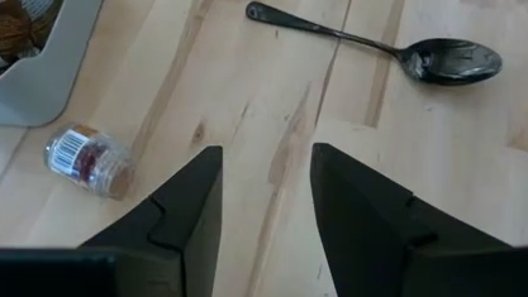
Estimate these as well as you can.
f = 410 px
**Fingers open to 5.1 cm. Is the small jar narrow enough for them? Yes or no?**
Yes.

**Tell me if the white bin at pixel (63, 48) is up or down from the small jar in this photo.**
up

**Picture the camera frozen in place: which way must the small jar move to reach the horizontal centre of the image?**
right

